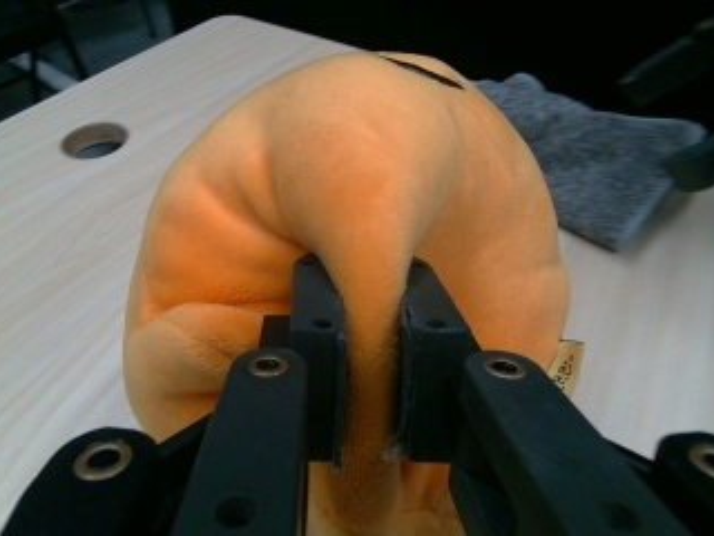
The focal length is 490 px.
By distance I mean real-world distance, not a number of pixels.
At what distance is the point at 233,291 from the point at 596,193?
274mm

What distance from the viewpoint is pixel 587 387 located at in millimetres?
241

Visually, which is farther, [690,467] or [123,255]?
[123,255]

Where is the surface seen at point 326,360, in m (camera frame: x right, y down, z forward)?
(-0.005, 0.015, 0.077)

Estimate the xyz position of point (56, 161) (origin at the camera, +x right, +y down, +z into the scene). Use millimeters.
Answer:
(-218, -77, 333)

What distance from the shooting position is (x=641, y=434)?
227 mm

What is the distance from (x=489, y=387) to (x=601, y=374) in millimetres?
208

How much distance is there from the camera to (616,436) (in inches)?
8.84

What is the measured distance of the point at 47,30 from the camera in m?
1.002

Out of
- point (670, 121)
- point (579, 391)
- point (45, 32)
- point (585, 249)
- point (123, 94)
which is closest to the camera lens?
point (579, 391)

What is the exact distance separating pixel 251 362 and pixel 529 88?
1.088 ft

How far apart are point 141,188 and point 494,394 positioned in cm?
31.0

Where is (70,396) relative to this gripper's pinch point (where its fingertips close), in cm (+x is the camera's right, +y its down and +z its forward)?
(-13.5, 5.3, 10.3)

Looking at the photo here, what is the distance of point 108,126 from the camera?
1.209ft

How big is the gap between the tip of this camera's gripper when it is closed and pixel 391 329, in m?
0.028

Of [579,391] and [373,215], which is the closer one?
[373,215]

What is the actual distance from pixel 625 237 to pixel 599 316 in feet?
0.176

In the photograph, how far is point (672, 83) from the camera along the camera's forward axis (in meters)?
0.307

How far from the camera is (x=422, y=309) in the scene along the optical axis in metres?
0.084

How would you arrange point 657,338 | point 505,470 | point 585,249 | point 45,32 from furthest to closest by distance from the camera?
point 45,32
point 585,249
point 657,338
point 505,470

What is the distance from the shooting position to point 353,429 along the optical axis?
88 millimetres

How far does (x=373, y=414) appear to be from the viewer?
87 millimetres

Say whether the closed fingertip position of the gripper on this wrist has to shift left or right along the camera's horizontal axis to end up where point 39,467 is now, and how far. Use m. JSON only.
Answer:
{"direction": "left", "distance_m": 0.135}

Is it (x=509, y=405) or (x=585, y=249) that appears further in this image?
(x=585, y=249)

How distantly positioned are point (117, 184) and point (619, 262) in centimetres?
32.5

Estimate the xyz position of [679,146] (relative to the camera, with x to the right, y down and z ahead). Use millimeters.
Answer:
(209, -79, 331)

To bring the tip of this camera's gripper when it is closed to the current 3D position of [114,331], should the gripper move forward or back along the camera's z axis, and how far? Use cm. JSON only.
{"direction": "forward", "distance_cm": 12.8}
